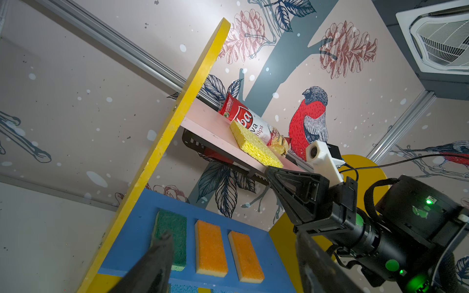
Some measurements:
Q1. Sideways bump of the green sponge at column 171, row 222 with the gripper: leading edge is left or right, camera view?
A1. Left.

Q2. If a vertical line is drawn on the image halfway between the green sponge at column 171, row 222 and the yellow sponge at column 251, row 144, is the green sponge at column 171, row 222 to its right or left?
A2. Left.

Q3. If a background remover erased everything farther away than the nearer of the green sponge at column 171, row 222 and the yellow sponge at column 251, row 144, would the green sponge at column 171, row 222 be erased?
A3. Yes.

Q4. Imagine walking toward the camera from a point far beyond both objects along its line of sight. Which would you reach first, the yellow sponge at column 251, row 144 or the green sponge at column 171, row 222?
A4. The green sponge.

